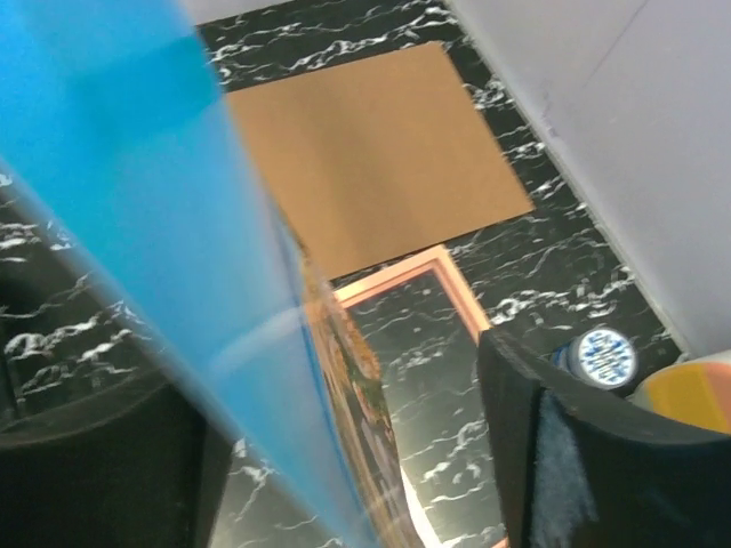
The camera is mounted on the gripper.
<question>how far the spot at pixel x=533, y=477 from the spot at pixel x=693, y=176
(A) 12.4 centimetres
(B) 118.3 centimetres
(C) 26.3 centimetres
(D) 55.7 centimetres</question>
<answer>D</answer>
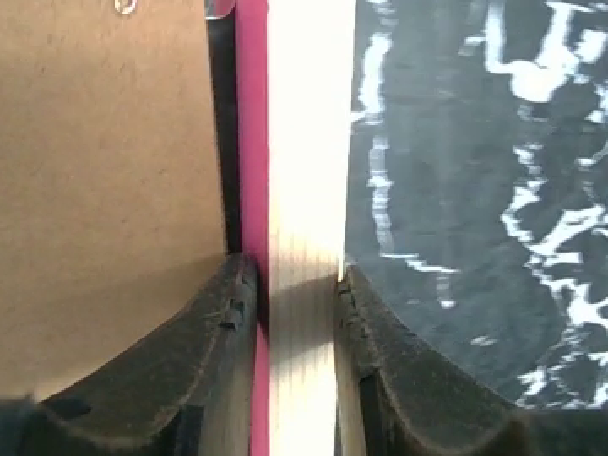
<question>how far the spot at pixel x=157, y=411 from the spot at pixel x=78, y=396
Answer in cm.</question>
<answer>1.1 centimetres</answer>
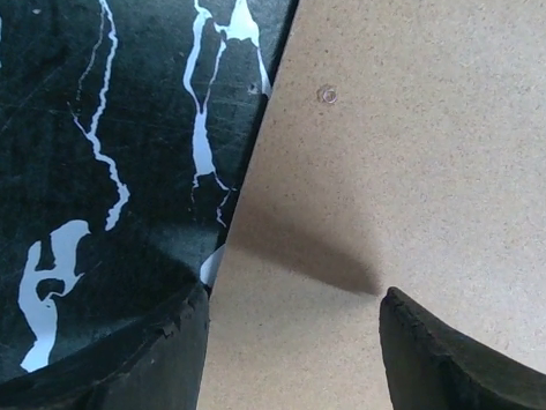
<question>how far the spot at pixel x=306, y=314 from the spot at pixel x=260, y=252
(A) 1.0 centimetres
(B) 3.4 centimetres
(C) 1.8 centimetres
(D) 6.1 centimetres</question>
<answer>B</answer>
